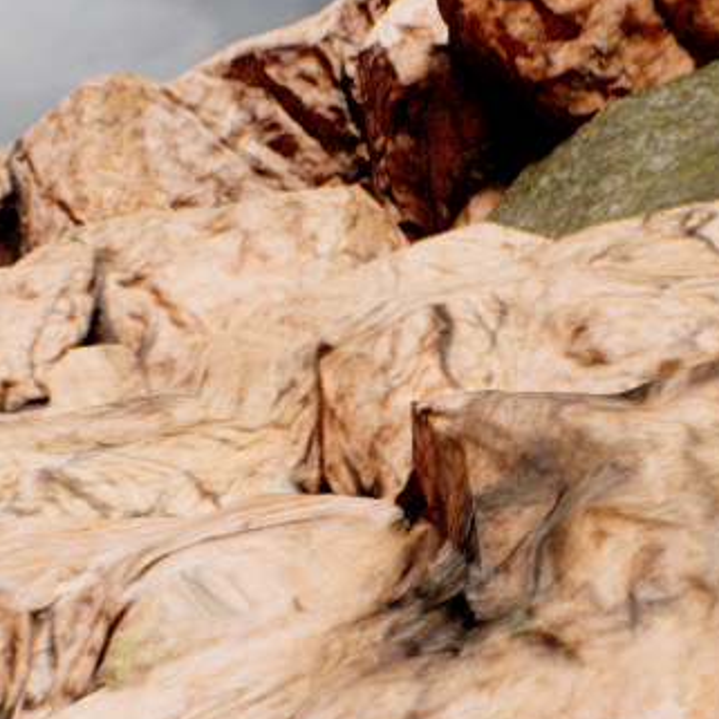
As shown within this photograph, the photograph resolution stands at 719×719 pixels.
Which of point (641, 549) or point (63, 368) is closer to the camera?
point (641, 549)

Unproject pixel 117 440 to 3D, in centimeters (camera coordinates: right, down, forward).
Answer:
(-566, 212, 1882)

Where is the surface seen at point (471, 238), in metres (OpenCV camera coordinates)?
(3.66, -3.68, 22.91)

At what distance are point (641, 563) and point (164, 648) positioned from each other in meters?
6.44

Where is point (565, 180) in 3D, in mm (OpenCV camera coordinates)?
(9568, -8041, 32874)

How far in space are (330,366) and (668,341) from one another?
21.4 ft

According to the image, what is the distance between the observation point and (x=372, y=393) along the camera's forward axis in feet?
43.9

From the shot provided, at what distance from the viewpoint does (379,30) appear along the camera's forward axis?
46.7m

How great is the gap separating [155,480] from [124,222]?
2224 centimetres

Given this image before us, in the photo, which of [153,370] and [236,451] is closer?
[236,451]

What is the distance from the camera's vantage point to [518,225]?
3285 centimetres

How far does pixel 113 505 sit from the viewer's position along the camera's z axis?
51.8 feet

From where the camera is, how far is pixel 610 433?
8.58 m

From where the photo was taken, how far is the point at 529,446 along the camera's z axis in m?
8.91

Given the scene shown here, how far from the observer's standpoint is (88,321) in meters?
32.4

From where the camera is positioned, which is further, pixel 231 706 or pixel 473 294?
pixel 473 294

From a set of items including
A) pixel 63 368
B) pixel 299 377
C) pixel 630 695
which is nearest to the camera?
pixel 630 695

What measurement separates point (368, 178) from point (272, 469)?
151 feet

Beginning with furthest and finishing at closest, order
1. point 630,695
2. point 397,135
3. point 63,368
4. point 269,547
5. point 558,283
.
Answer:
point 397,135 > point 63,368 > point 558,283 > point 269,547 > point 630,695

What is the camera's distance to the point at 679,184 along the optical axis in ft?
82.8

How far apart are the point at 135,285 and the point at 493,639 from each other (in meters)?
28.2

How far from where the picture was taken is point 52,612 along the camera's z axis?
40.2ft

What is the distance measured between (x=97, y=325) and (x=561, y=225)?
19.5m
